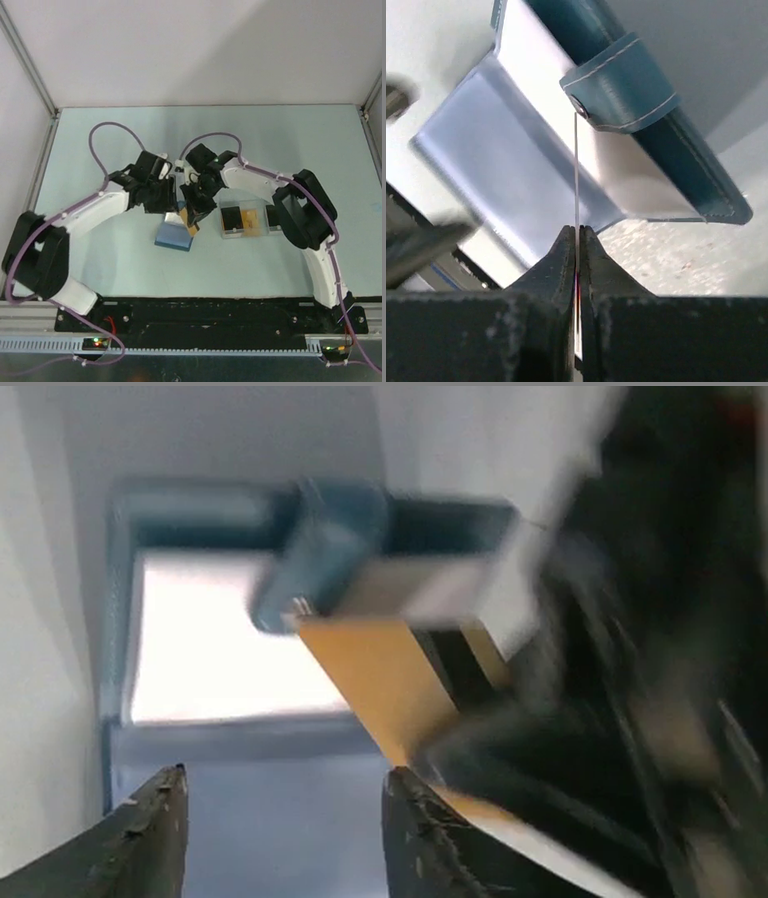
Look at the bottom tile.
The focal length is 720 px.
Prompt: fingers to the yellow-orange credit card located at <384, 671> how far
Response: 0.042 m

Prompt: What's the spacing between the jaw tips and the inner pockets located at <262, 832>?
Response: 0.080 m

